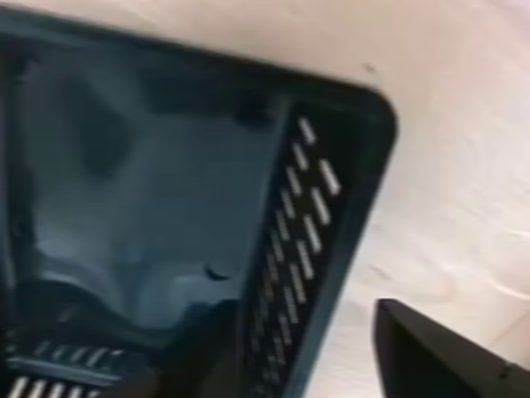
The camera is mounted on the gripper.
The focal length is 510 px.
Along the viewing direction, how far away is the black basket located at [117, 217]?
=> 15.8 cm.
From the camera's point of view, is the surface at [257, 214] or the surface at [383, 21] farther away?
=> The surface at [257, 214].
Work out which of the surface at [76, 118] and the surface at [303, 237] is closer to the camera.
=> The surface at [303, 237].
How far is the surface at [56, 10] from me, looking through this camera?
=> 13.7 cm.
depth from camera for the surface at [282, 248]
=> 13.8 cm.
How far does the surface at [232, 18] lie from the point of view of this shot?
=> 13.4 cm.
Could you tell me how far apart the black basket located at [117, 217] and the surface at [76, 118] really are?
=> 3.3 cm.
